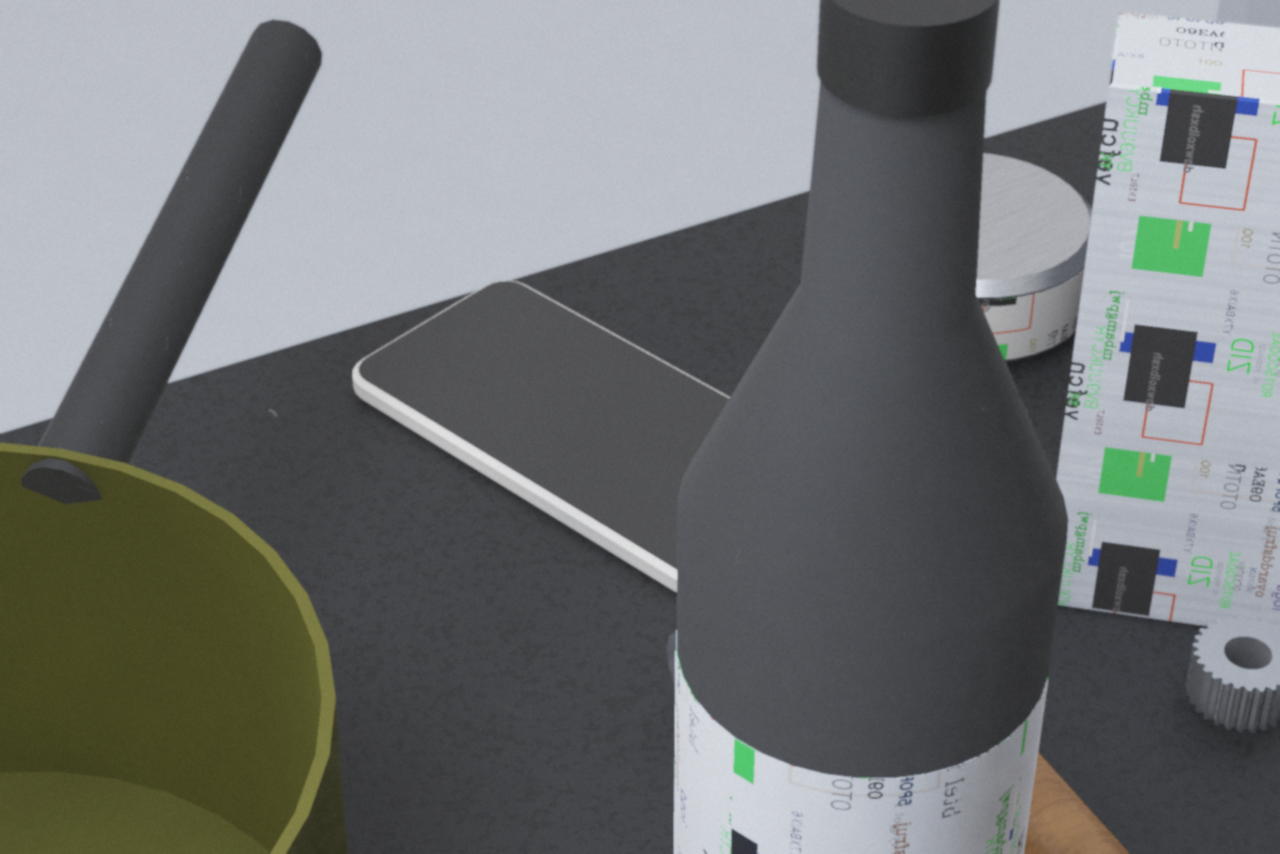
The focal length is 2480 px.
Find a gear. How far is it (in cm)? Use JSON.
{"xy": [1236, 673], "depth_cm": 68.9}
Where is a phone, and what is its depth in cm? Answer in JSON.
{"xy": [552, 414], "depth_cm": 79.3}
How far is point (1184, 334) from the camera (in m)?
0.665
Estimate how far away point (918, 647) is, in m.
0.455
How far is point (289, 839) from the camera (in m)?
0.511
